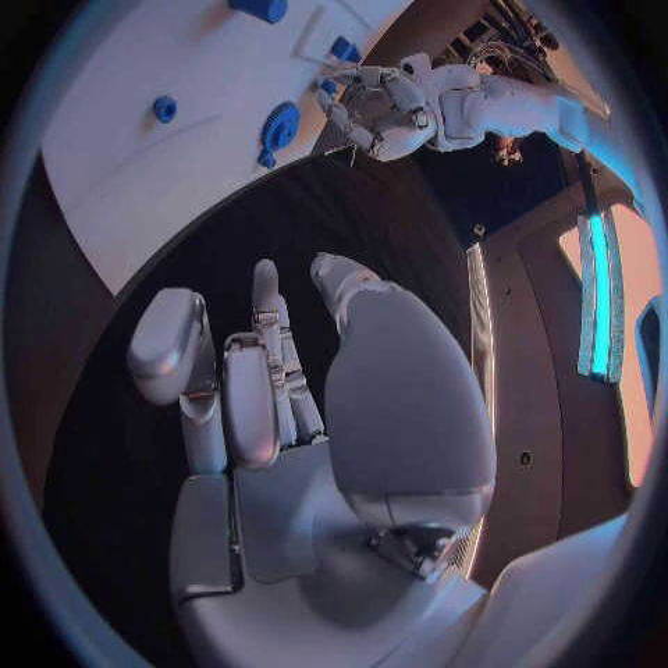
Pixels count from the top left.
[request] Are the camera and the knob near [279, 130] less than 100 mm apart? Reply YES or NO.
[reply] NO
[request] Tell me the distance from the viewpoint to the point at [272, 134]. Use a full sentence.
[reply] Measured from the camera, the point at [272, 134] is 180 mm away.
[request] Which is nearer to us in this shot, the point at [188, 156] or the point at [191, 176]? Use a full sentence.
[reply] The nearer to the camera, of the point at [188, 156] and the point at [191, 176], is the point at [188, 156].
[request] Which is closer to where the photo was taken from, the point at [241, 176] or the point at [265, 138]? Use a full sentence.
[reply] In the comparison between the point at [241, 176] and the point at [265, 138], the closer to the camera is the point at [265, 138].
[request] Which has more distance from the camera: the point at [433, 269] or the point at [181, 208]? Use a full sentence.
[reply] Between the point at [181, 208] and the point at [433, 269], the more distant from the lens is the point at [433, 269].
